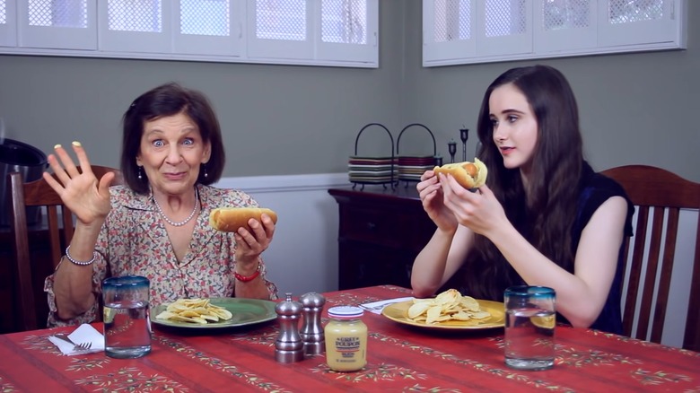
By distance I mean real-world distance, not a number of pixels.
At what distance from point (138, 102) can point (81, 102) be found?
1.26 metres

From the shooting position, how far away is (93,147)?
3.33 meters

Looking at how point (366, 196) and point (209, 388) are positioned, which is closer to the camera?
point (209, 388)

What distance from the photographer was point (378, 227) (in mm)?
3506

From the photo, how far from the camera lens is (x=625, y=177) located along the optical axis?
2.10 metres

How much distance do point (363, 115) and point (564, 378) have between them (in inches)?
113

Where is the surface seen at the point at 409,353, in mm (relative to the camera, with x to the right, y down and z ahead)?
(102, 269, 1430)

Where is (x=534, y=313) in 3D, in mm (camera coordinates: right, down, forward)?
(298, 189, 1352)

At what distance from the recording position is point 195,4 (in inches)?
138

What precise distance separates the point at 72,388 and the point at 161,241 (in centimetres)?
85

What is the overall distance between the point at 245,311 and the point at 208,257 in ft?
1.38

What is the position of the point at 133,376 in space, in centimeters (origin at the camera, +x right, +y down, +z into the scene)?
(-34, 28, 131)

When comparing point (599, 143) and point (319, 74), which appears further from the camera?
point (319, 74)

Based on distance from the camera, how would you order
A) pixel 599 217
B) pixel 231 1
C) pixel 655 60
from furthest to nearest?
1. pixel 231 1
2. pixel 655 60
3. pixel 599 217

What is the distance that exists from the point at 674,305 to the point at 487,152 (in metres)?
1.27

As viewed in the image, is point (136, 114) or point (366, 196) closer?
point (136, 114)

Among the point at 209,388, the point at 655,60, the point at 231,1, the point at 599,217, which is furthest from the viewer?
the point at 231,1

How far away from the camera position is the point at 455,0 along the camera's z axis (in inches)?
150

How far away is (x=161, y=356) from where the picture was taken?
1.42 meters

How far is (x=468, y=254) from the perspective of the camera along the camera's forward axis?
208 cm

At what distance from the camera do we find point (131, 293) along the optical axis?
1.46 metres

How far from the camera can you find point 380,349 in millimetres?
1462

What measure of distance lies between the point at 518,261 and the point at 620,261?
37 centimetres
